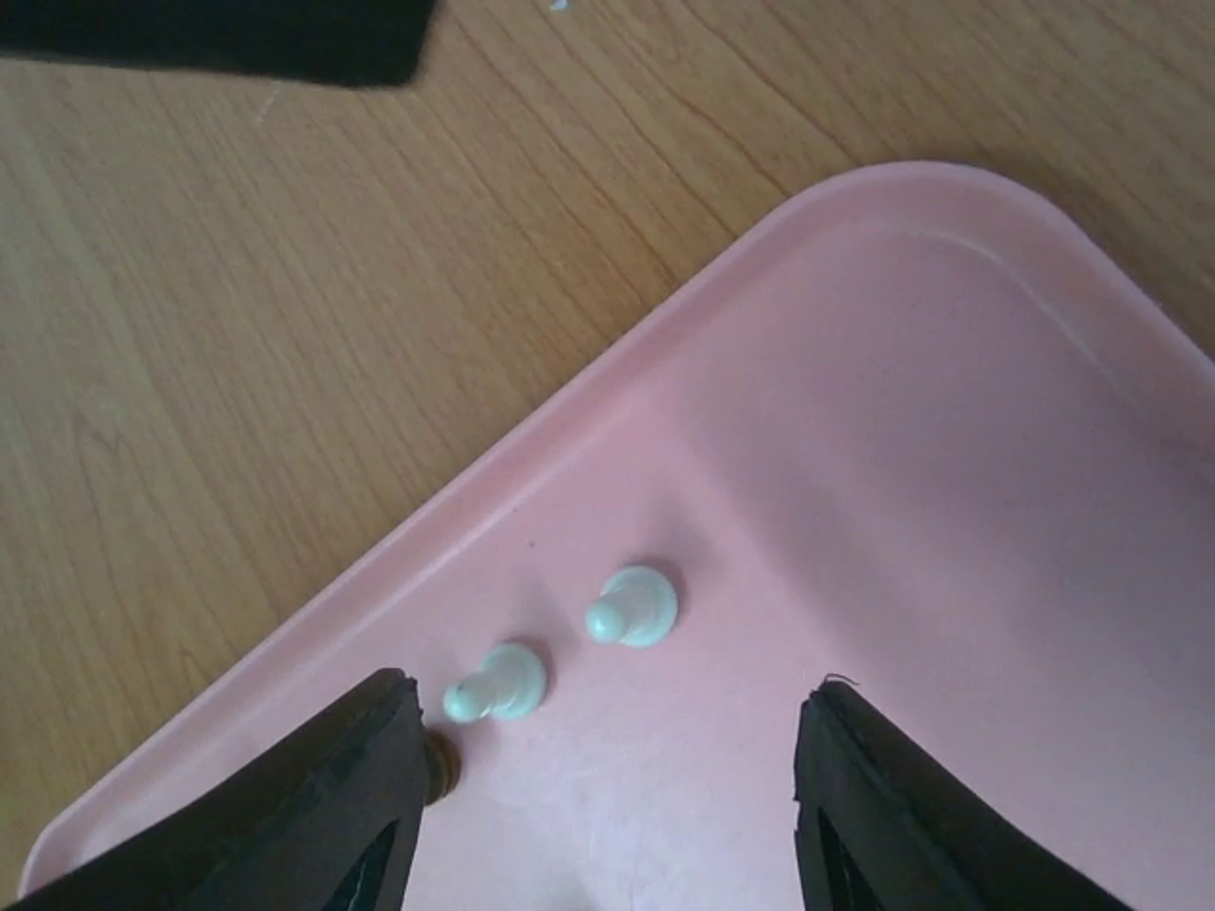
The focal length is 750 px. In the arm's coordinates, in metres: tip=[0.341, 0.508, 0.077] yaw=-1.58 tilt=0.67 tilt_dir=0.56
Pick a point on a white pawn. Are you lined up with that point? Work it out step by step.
White pawn: pixel (635, 612)
Going straight down, the gripper lands at: (726, 655)
Error right in the picture ≈ -0.013 m
Error up in the picture ≈ 0.009 m
Picture right, in the arm's axes = (cos(yaw), sin(yaw)) = (cos(-1.58), sin(-1.58)) = (-0.009, -1.000)
Picture up, in the arm's axes = (-sin(yaw), cos(yaw)) = (1.000, -0.009)
Move = error right * picture right + error up * picture up = -0.013 * (-0.009, -1.000) + 0.009 * (1.000, -0.009) = (0.009, 0.013) m
Goal = tip + move = (0.341, 0.508) + (0.009, 0.013) = (0.350, 0.521) m
Length of the move = sqrt(0.009^2 + 0.013^2) = 0.016 m
Lined up (within 0.02 m)? 0.016 < 0.02, so yes
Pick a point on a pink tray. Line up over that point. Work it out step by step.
Pink tray: pixel (904, 441)
Going straight down, the gripper lands at: (726, 655)
Error right in the picture ≈ 0.034 m
Error up in the picture ≈ 0.040 m
Picture right, in the arm's axes = (cos(yaw), sin(yaw)) = (cos(-1.58), sin(-1.58)) = (-0.009, -1.000)
Picture up, in the arm's axes = (-sin(yaw), cos(yaw)) = (1.000, -0.009)
Move = error right * picture right + error up * picture up = 0.034 * (-0.009, -1.000) + 0.040 * (1.000, -0.009) = (0.040, -0.034) m
Goal = tip + move = (0.341, 0.508) + (0.040, -0.034) = (0.381, 0.474) m
Length of the move = sqrt(0.040^2 + (-0.034)^2) = 0.052 m
Lined up already (within 0.02 m)? 0.052 >= 0.02, so no
